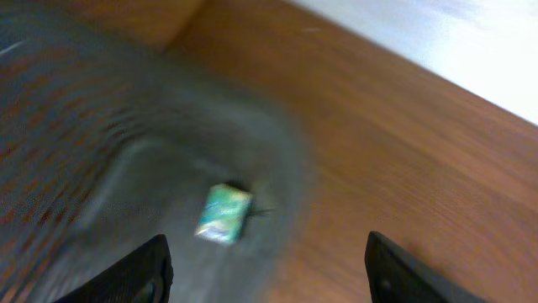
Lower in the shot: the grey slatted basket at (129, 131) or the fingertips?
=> The fingertips.
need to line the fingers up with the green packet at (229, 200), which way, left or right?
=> Left.
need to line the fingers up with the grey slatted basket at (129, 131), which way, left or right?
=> Left.
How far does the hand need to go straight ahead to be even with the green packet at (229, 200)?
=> 10.2 inches.
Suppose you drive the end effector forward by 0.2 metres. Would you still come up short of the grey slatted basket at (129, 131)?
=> Yes.
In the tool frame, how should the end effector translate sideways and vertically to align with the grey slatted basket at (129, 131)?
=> Left by 8.9 inches; down by 3.5 inches.
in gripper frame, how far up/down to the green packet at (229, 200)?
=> Down by 6.6 inches.
